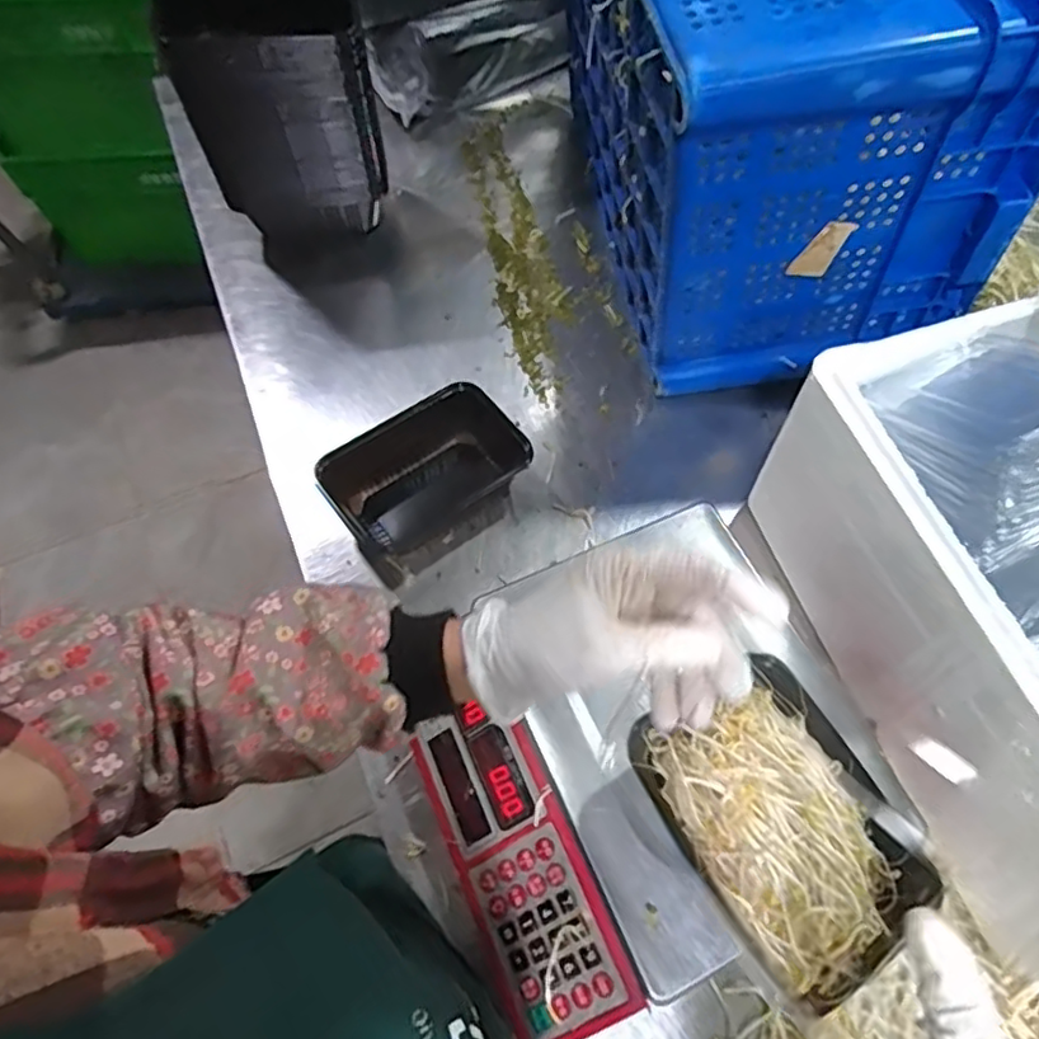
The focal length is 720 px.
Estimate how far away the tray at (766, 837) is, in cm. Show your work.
Endpoints: (639, 720), (847, 998)
True size ≈ 21.0 cm
Size in pixels = √((847 - 639)² + (998 - 720)²) = 347 px
Depth = focal length · true size / size in pixels = 720 · 21.0 / 347 = 43.6 cm
